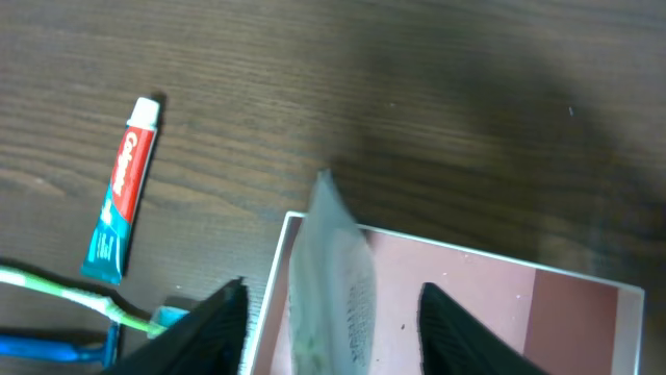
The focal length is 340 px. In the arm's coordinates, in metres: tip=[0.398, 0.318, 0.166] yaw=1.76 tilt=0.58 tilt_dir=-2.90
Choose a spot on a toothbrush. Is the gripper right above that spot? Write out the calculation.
Toothbrush: at (15, 276)
Going straight down, the gripper lands at: (337, 263)
Gap right in the image ≈ -0.251 m
Gap up in the image ≈ -0.013 m
Image right, in the arm's axes = (cos(yaw), sin(yaw)) = (cos(1.76), sin(1.76)) = (-0.188, 0.982)
Image up, in the arm's axes = (-sin(yaw), cos(yaw)) = (-0.982, -0.188)
Move = gap right × image right + gap up × image up = -0.251 × (-0.188, 0.982) + (-0.013) × (-0.982, -0.188) = (0.060, -0.244) m
Goal = tip + move = (0.398, 0.318) + (0.060, -0.244) = (0.458, 0.074) m
Length of the move = √(0.060² + (-0.244)²) = 0.251 m
Lined up (within 0.02 m)? 0.251 ≥ 0.02, so no
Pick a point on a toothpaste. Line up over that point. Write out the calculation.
Toothpaste: at (102, 266)
Going straight down, the gripper lands at: (337, 263)
Gap right in the image ≈ -0.183 m
Gap up in the image ≈ -0.005 m
Image right, in the arm's axes = (cos(yaw), sin(yaw)) = (cos(1.76), sin(1.76)) = (-0.188, 0.982)
Image up, in the arm's axes = (-sin(yaw), cos(yaw)) = (-0.982, -0.188)
Move = gap right × image right + gap up × image up = -0.183 × (-0.188, 0.982) + (-0.005) × (-0.982, -0.188) = (0.039, -0.179) m
Goal = tip + move = (0.398, 0.318) + (0.039, -0.179) = (0.437, 0.139) m
Length of the move = √(0.039² + (-0.179)²) = 0.183 m
Lined up to begin with (within 0.02 m)? 0.183 ≥ 0.02, so no
